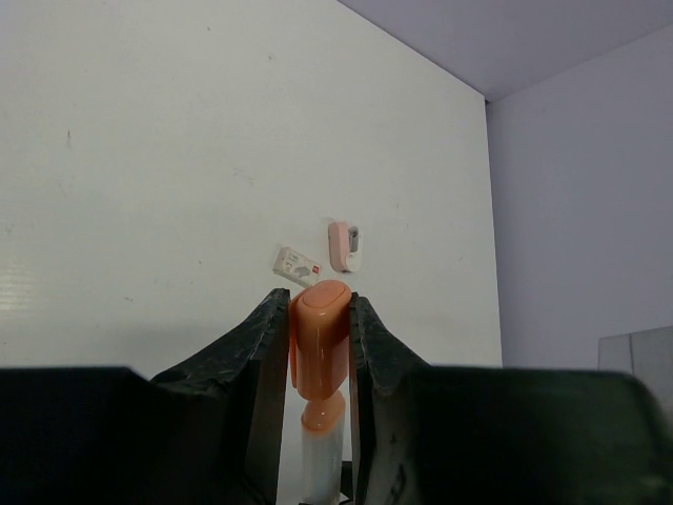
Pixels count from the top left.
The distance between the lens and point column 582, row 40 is 715mm.
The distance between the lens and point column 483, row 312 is 765mm.
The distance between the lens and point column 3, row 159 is 332mm.
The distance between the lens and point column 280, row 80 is 527mm.
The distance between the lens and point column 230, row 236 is 454mm.
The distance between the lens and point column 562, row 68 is 790mm.
